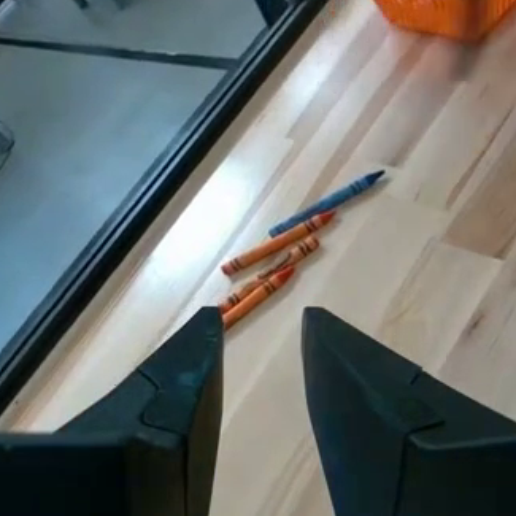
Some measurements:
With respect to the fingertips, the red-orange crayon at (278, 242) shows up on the right side of the frame.
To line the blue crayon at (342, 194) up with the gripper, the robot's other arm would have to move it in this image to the left.
